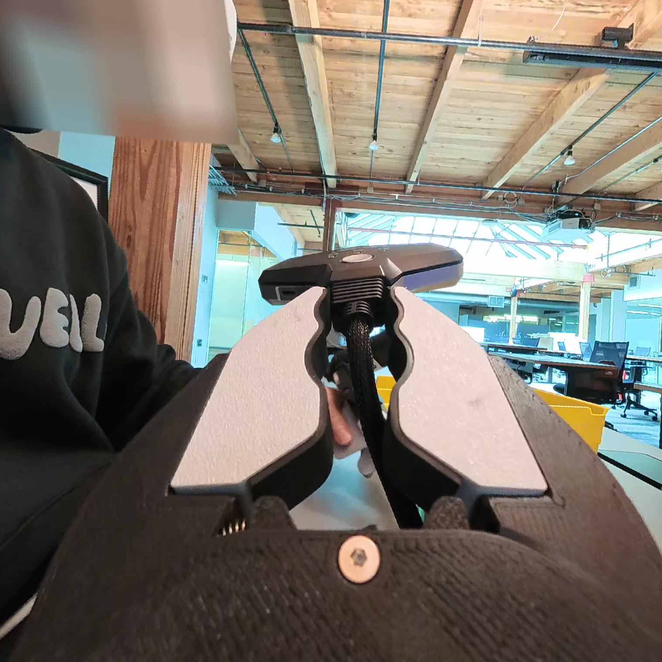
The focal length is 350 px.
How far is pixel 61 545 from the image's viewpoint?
0.062m

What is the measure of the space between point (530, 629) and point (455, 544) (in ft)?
0.039

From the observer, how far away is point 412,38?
2329 mm

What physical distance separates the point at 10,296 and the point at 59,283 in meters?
0.045

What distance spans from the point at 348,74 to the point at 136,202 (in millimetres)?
3373

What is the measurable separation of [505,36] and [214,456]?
3876 millimetres

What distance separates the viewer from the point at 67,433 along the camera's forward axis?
32.2 centimetres

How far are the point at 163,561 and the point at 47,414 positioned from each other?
31.6cm

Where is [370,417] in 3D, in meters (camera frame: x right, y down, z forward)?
(0.014, 0.029, 0.117)

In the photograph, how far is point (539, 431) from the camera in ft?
0.232

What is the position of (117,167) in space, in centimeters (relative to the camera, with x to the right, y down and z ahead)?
(-52.9, -41.6, 91.7)

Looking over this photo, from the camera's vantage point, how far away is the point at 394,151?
15.345 feet

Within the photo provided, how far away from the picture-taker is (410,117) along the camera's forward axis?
393.0cm

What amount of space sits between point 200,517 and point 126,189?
1.055 meters

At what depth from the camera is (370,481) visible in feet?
1.414

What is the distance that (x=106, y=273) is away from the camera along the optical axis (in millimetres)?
377

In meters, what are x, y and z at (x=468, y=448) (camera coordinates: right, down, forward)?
(0.028, 0.023, 0.069)

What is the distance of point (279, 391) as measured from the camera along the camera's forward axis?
8.5cm
